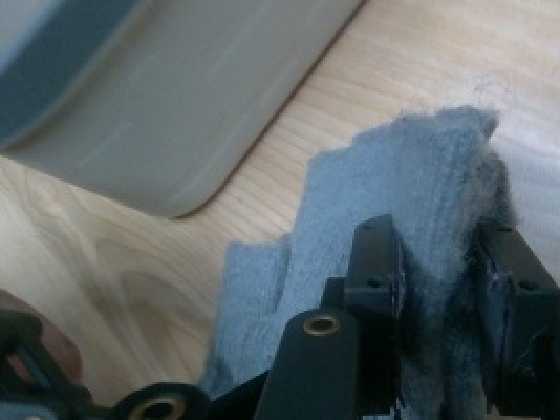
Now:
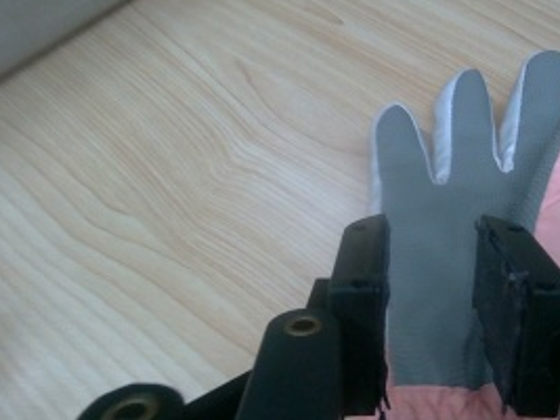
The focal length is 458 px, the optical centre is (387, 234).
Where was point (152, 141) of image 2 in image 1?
[555, 59]
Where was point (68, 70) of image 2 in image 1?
[400, 8]
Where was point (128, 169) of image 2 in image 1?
[541, 100]
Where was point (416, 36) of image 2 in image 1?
out of view
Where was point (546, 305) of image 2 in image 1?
on the gripper
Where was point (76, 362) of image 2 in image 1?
out of view
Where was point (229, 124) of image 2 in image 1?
out of view
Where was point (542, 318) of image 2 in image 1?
on the gripper
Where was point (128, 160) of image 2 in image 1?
[535, 90]
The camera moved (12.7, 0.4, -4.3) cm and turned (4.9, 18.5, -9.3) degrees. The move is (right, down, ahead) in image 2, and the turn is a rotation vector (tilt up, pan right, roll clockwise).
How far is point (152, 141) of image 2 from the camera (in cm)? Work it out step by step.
Match in image 1: (555, 59)
Lens distortion: small
Without the rotation = (555, 59) rotated by (-4.9, -18.5, 9.3) degrees = (419, 128)
Parallax in x = 419 - 152 = 267 px
Pixels from centre = 419 - 387 = 32 px
Depth = (focal length × move right - pixels from centre × move ahead) / parallax = (458 × 12.7 - 32 × (-4.3)) / 267 = (5816.6 - (-137.6)) / 267 = 5954.2 / 267 = 22.3 cm
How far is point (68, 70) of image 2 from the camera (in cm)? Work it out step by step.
Match in image 1: (400, 8)
Lens distortion: small
Without the rotation = (400, 8) rotated by (-4.9, -18.5, 9.3) degrees = (285, 42)
Parallax in x = 285 - 68 = 217 px
Pixels from centre = 285 - 387 = -102 px
Depth = (focal length × move right - pixels from centre × move ahead) / parallax = (458 × 12.7 - (-102) × (-4.3)) / 217 = (5816.6 - 438.6) / 217 = 5378 / 217 = 24.8 cm
